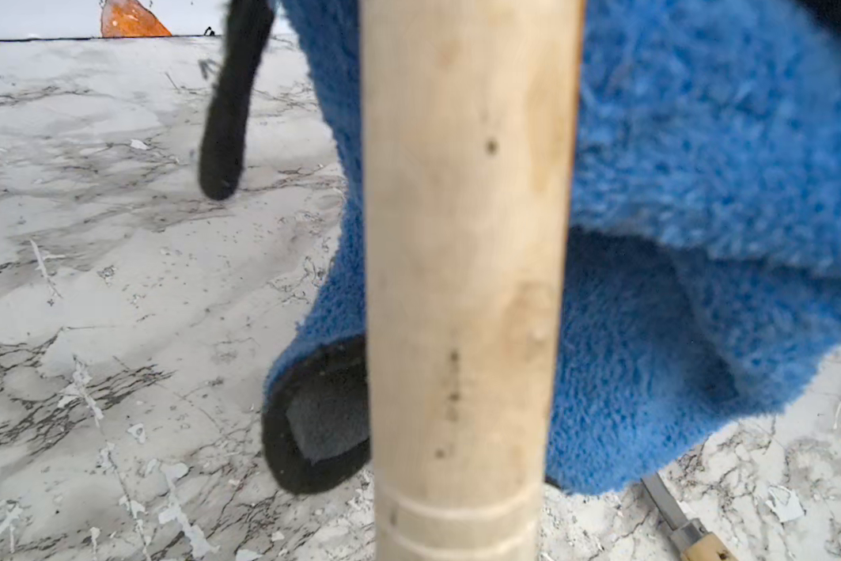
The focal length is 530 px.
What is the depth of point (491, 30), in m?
0.045
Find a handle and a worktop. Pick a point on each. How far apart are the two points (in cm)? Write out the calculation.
Handle: pixel (464, 247), depth ≈ 5.1 cm
Worktop: pixel (76, 331), depth ≈ 26.3 cm
Offset across the image ≈ 17.9 cm
Depth offset = 26.3 - 5.1 = 21.2 cm
Distance = √(offset across the image² + depth offset²) = √(17.9² + 21.2²) = 27.7 cm
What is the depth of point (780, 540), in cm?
28.8
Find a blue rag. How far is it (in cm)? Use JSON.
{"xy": [733, 207], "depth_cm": 6.2}
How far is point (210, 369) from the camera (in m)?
0.267
